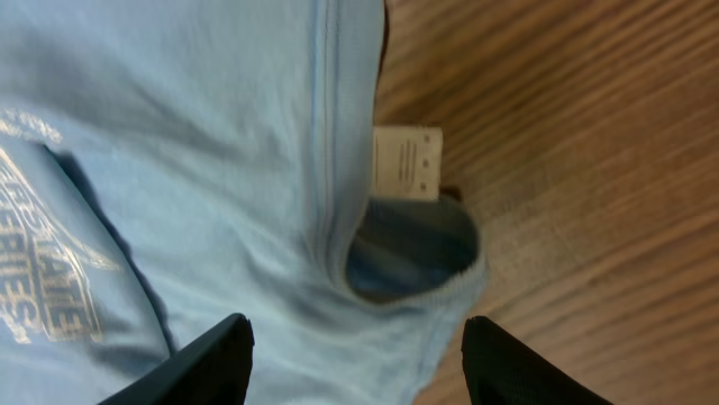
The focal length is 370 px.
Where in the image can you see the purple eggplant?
There isn't a purple eggplant in this view.

